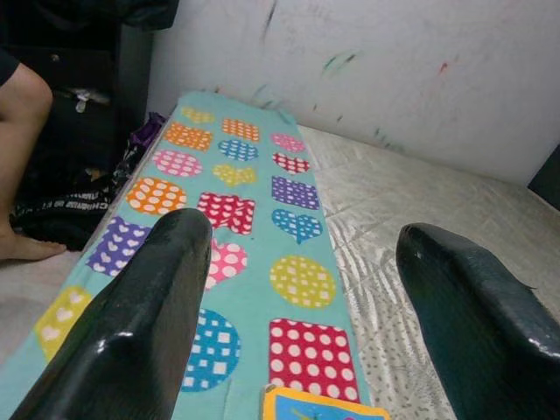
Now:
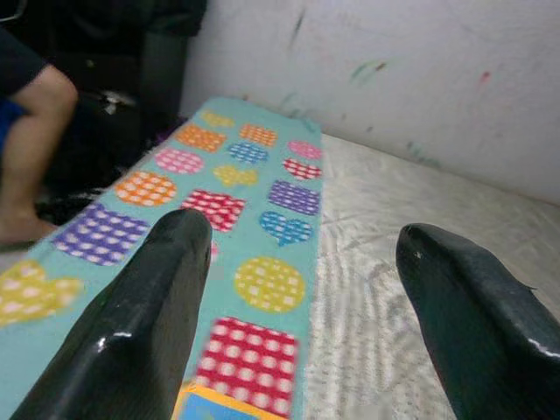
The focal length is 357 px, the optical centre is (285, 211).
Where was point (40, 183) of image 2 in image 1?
[15, 193]
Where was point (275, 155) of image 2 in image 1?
[263, 150]
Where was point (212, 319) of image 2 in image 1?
[268, 323]
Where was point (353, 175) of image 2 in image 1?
[337, 165]
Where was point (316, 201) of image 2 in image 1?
[314, 195]
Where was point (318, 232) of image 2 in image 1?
[325, 225]
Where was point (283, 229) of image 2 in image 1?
[295, 226]
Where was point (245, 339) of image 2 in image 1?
[300, 337]
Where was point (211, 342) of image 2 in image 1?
[273, 345]
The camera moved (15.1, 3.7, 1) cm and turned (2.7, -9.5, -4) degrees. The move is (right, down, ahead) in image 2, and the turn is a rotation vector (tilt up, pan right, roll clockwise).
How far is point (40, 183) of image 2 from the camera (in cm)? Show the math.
In image 1: (15, 193)
Lens distortion: small
With the camera's turn undone = (15, 193) rotated by (-2.7, 9.5, 4) degrees = (100, 196)
Parallax in x = 100 - 40 = 60 px
Pixels from centre = 100 - 285 = -185 px
Depth = (focal length × move right - pixels from centre × move ahead) / parallax = (357 × 15.1 - (-185) × 1) / 60 = (5390.7 - (-185)) / 60 = 5575.7 / 60 = 92.9 cm
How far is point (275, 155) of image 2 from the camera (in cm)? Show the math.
In image 1: (263, 150)
Lens distortion: small
With the camera's turn undone = (263, 150) rotated by (-2.7, 9.5, 4) degrees = (326, 168)
Parallax in x = 326 - 275 = 51 px
Pixels from centre = 326 - 285 = 41 px
Depth = (focal length × move right - pixels from centre × move ahead) / parallax = (357 × 15.1 - 41 × 1) / 51 = (5390.7 - 41) / 51 = 5349.7 / 51 = 104.9 cm
